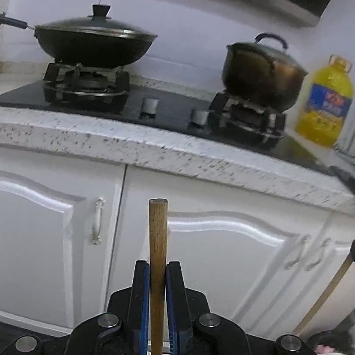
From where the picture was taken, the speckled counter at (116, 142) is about 38.3 centimeters away.
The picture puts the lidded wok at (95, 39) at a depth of 50.4 centimeters.
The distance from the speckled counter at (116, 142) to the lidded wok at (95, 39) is 29.3 centimeters.
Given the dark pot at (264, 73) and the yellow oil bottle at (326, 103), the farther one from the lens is the yellow oil bottle.
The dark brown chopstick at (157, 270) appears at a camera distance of 11.1 centimeters.
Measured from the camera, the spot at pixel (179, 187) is 45.2 centimeters away.
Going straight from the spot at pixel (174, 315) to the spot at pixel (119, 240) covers 44.2 centimeters.
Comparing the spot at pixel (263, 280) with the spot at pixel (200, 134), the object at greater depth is the spot at pixel (263, 280).
